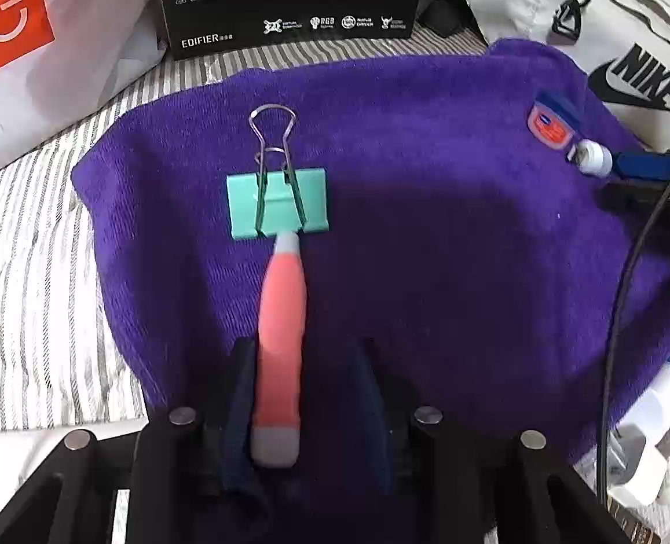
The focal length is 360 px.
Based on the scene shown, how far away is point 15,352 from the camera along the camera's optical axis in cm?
11.5

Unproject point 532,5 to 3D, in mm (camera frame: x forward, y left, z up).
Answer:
(195, -169, 213)

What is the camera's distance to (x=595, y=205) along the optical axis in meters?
0.186

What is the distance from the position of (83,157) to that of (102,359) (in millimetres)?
94

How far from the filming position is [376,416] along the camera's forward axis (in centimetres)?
8.3

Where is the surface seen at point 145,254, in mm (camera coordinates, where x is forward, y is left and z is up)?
(113, 67, 6)

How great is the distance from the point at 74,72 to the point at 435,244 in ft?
0.748

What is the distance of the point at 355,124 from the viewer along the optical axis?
184 mm

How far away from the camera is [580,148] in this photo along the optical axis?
7.48 inches

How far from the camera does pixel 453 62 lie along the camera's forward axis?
7.43 inches

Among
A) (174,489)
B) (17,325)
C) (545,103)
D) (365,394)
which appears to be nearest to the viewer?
(174,489)

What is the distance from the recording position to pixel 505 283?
0.496ft

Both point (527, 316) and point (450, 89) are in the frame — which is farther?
point (450, 89)

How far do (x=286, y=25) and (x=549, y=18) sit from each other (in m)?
0.217

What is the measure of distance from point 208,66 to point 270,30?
0.185 feet

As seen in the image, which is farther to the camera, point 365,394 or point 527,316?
point 527,316

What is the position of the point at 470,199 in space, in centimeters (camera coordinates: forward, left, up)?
(17.2, -7.1, 3.6)

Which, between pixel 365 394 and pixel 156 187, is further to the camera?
pixel 156 187

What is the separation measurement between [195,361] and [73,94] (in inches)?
7.49

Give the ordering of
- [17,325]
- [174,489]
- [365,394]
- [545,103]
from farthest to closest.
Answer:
1. [545,103]
2. [17,325]
3. [365,394]
4. [174,489]

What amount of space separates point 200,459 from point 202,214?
0.111 m

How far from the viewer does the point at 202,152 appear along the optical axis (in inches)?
6.09

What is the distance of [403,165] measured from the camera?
0.177 metres
